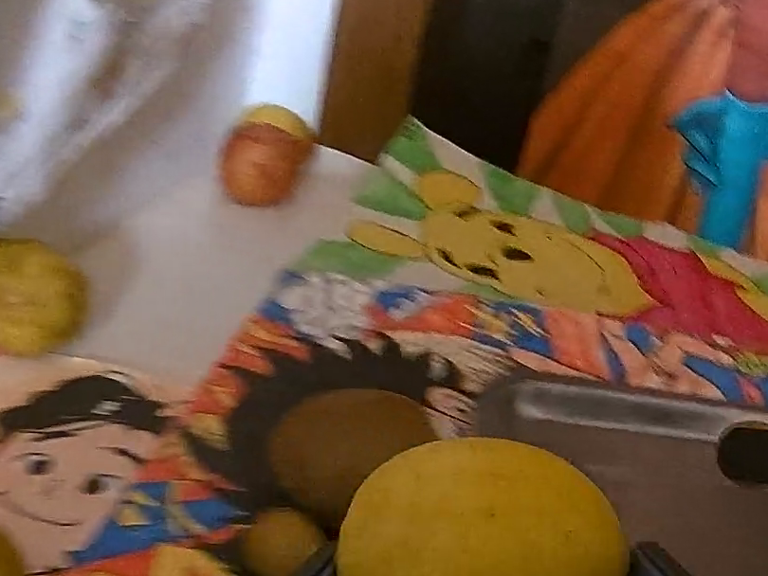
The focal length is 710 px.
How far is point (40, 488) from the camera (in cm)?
23.2
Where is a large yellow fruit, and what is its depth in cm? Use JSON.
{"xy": [481, 556], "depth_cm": 11.8}
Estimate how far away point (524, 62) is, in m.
0.739
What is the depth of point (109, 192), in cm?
39.4
